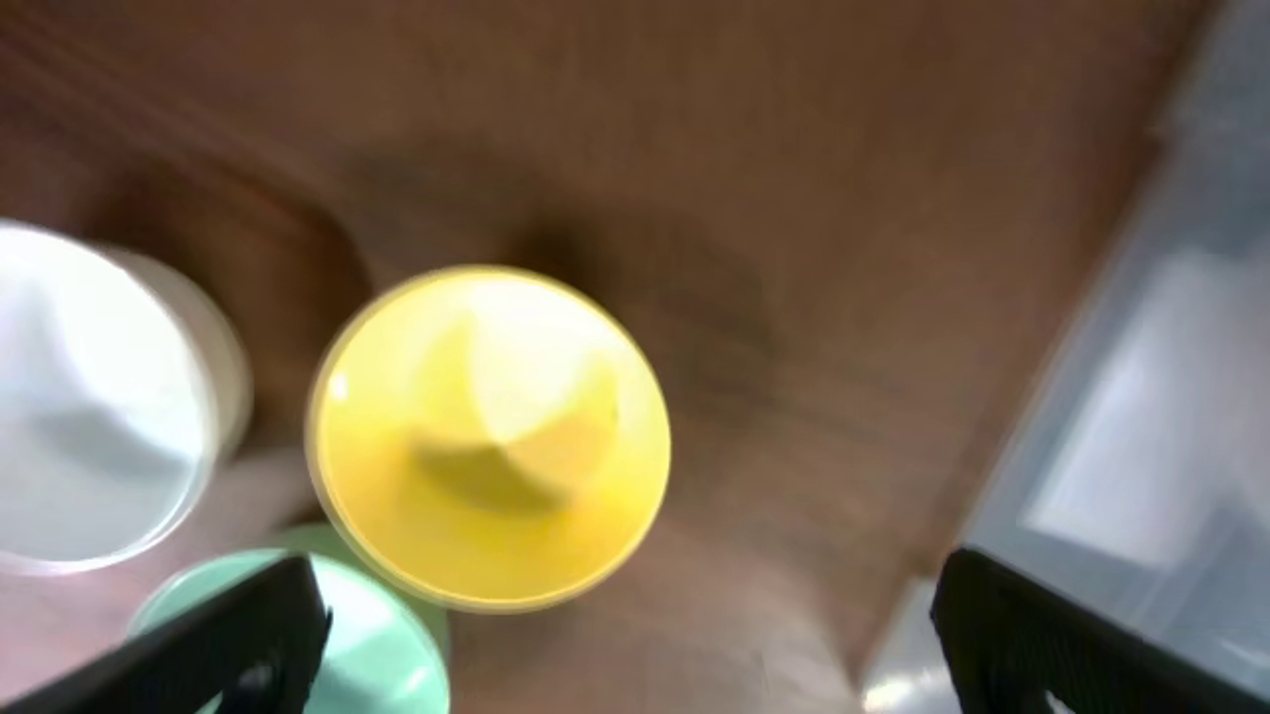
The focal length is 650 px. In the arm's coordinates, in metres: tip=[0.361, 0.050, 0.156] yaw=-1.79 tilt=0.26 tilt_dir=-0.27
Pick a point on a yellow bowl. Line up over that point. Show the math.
Yellow bowl: at (491, 425)
Going straight down, the gripper lands at: (629, 385)
Offset right in the image ≈ -0.054 m
Offset up in the image ≈ -0.024 m
Image right, in the arm's axes = (cos(yaw), sin(yaw)) = (cos(-1.79), sin(-1.79)) = (-0.217, -0.976)
Image up, in the arm's axes = (-sin(yaw), cos(yaw)) = (0.976, -0.217)
Move = offset right · image right + offset up · image up = -0.054 · (-0.217, -0.976) + (-0.024) · (0.976, -0.217) = (-0.012, 0.058) m
New position = tip + move = (0.361, 0.050) + (-0.012, 0.058) = (0.349, 0.108) m
Length of the move = √((-0.012)² + 0.058²) = 0.059 m
Lined up already (within 0.02 m)? 0.059 ≥ 0.02, so no
